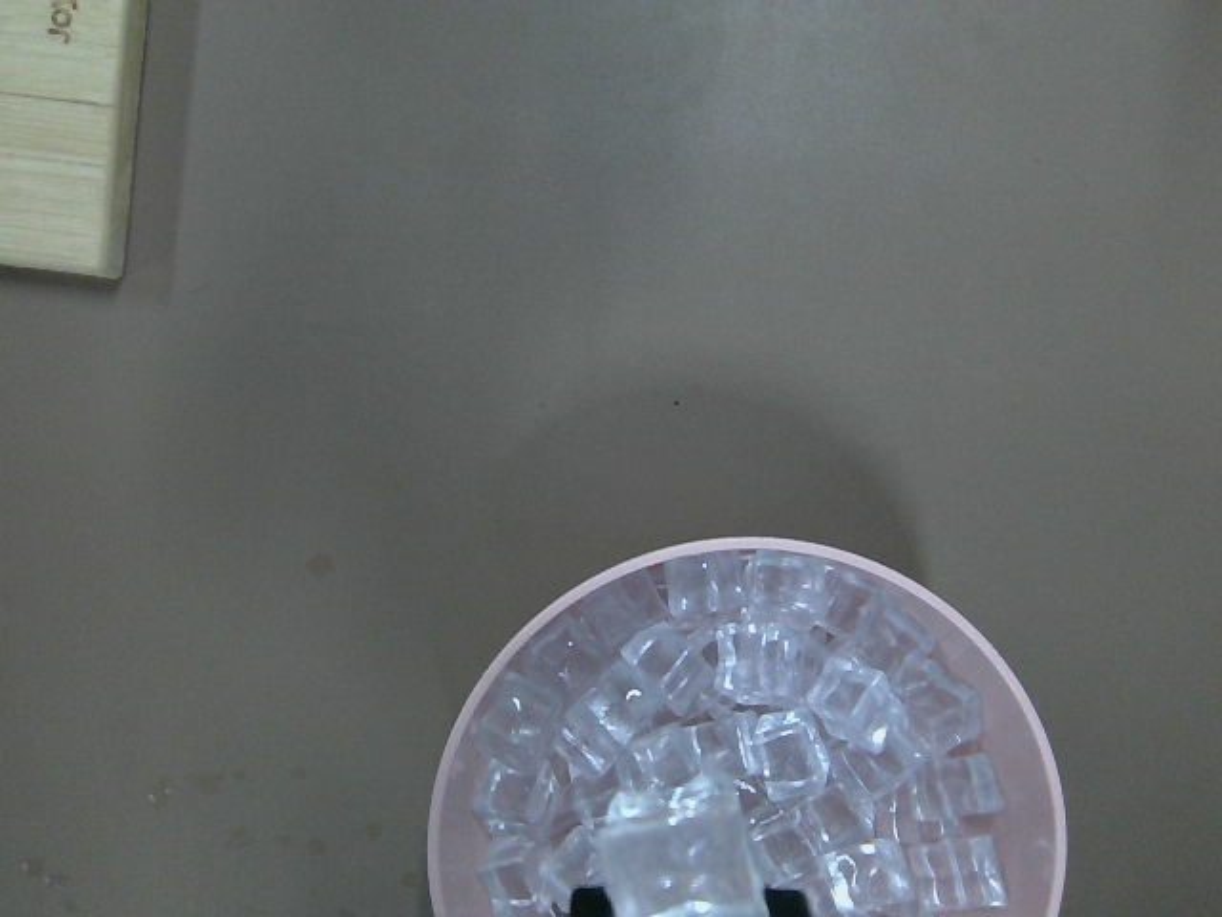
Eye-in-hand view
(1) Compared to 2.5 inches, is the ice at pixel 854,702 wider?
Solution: no
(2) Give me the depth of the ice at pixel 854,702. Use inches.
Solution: 11.6 inches
